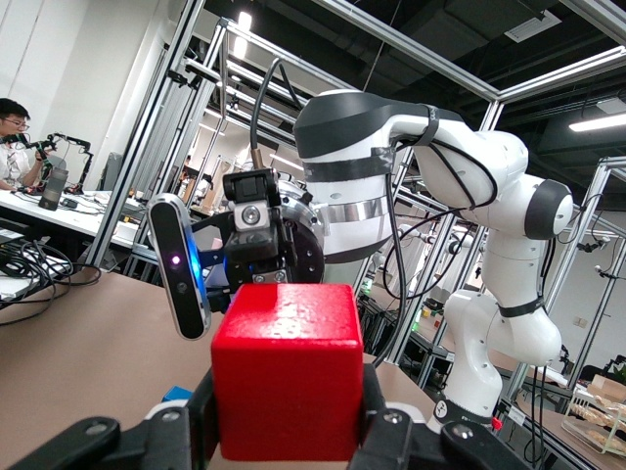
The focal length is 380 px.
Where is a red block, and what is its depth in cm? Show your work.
Location: (288, 345)
Edge pixels: (213, 372), (362, 372)
Apparent span = 362 - 213 = 149 px
Physical span ≈ 5.0 cm
Distance from the camera = focal length · physical span / apparent span = 380 · 5.0 / 149 = 12.8 cm
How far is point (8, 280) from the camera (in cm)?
91.0
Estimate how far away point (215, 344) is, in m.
0.126
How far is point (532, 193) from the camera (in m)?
0.601
